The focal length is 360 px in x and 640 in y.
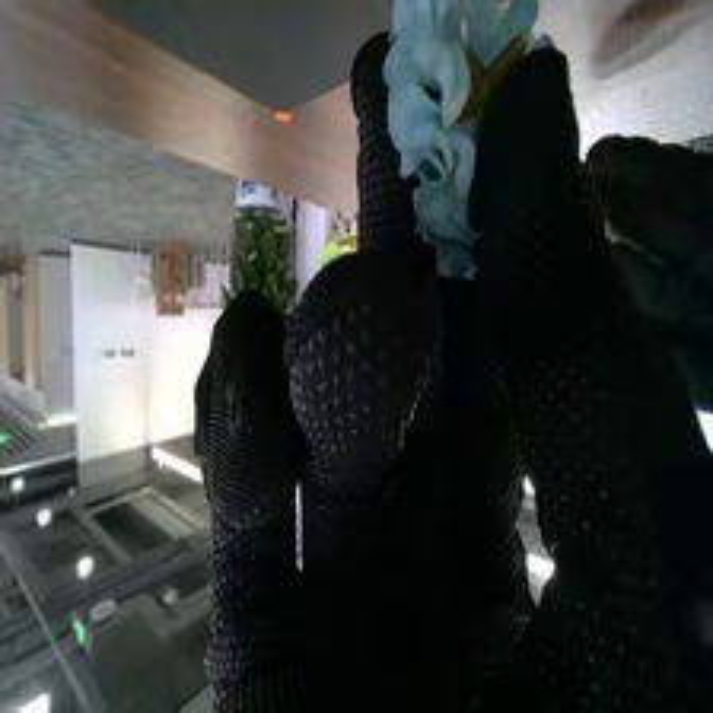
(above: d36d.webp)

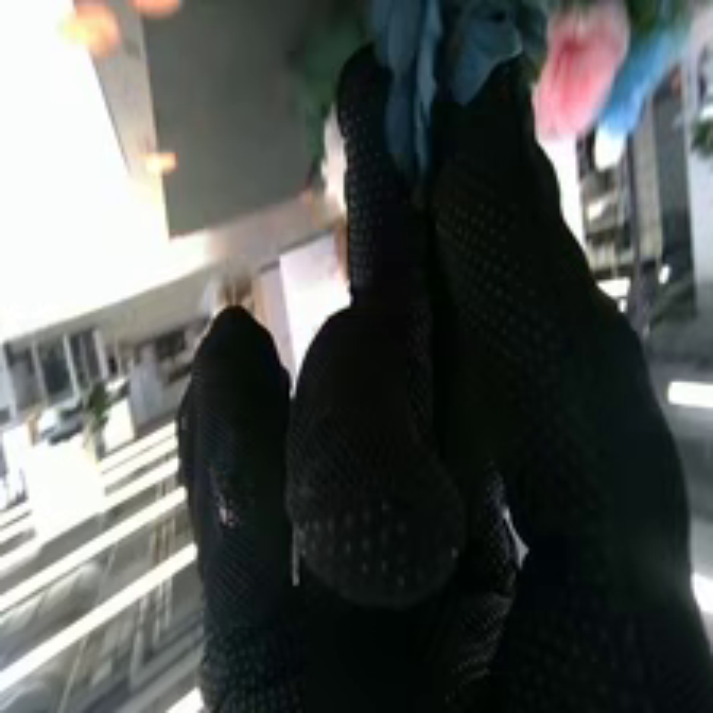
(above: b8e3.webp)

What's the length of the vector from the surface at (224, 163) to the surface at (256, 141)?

about 19 mm

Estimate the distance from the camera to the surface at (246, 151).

about 186 mm

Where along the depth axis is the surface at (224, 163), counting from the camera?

about 187 mm

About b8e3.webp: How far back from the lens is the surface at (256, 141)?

about 182 mm

